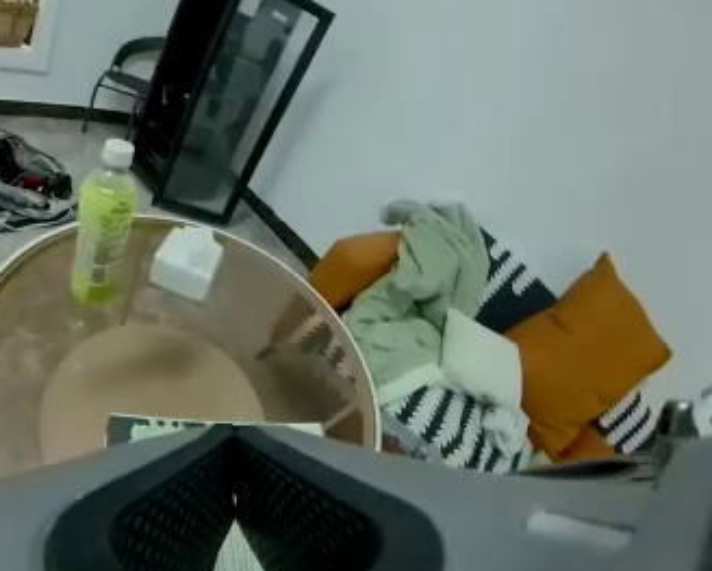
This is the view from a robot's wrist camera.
> The spot at (137, 55) is how far from the spot at (276, 307)?
[1] 642 millimeters [2] 1118 millimeters [3] 3390 millimeters [4] 1947 millimeters
4
> So how far is the spot at (370, 341) from the spot at (396, 170)?
[1] 837 millimeters [2] 151 millimeters [3] 472 millimeters [4] 267 millimeters
1
> Find the distance between the spot at (137, 55) and the camera.
[1] 1368 millimeters [2] 792 millimeters
1
> From this vantage point, how far off is the spot at (283, 81)?
[1] 594 millimeters [2] 1172 millimeters
2
> ok so the spot at (7, 231) and the spot at (155, 292), which one is further away from the camera in this shot
[1] the spot at (155, 292) [2] the spot at (7, 231)
2
> Report the point-to-point distance between the spot at (283, 81) and the spot at (7, 231).
[1] 336 millimeters [2] 178 millimeters [3] 633 millimeters [4] 1195 millimeters
4
> Which one is closer up, the spot at (276, 307) or the spot at (396, 170)?
[1] the spot at (396, 170) [2] the spot at (276, 307)
2
